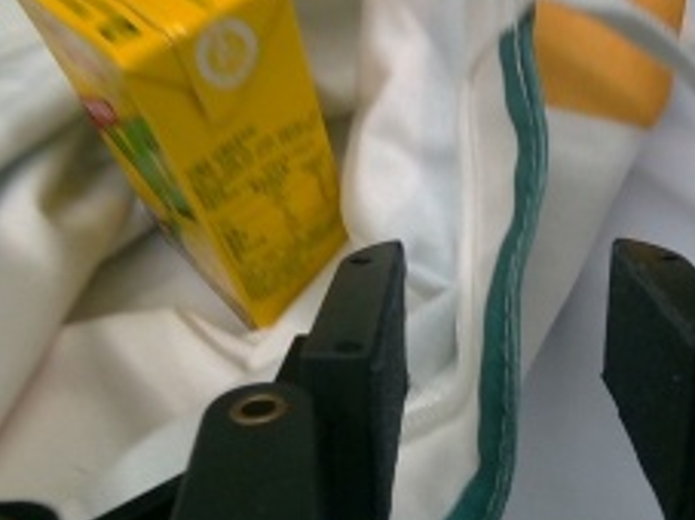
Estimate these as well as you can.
Q: Is it the case that point <295, 442> is closer to the camera than the green-trimmed hem at <509, 261>?
1. Yes
2. No
A: 1.
Q: Find the depth of the carton at <185, 96>.
1. 14.6cm
2. 7.8cm
3. 4.2cm
4. 2.2cm
A: 1.
Q: distance from camera to point <595, 503>?
1. 24.0cm
2. 11.7cm
3. 16.8cm
A: 3.
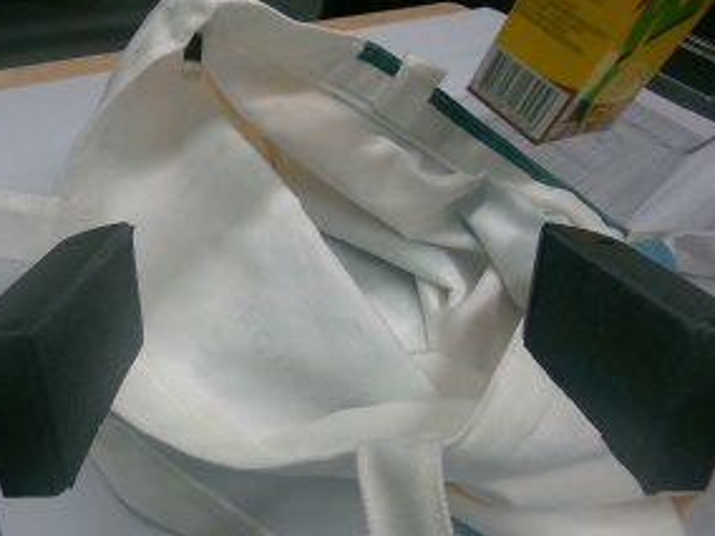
Q: Is it the case that point <13, 179> is closer to the camera than point <18, 56>?
1. No
2. Yes
A: 2.
Q: Find the depth of point <628, 383>.
1. 15.2cm
2. 8.8cm
A: 2.
Q: distance from camera to point <577, 383>?
1. 10.0cm
2. 23.0cm
3. 15.2cm
A: 1.
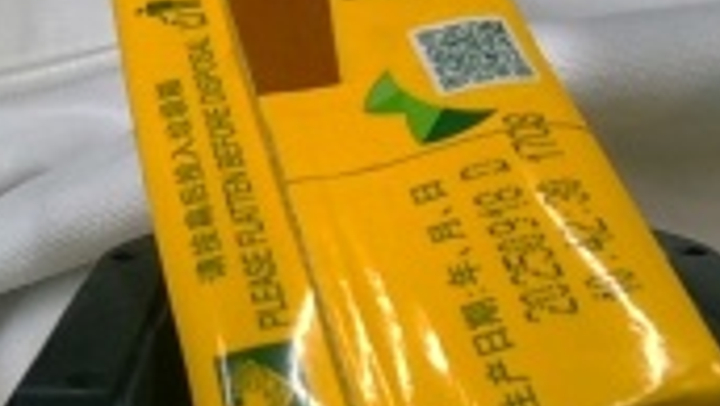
Q: Find the depth of the yellow carton at <408, 299>.
1. 9.6cm
2. 6.6cm
A: 2.
Q: distance from camera to point <182, 131>?
1. 2.6cm
2. 7.4cm
3. 4.4cm
A: 2.
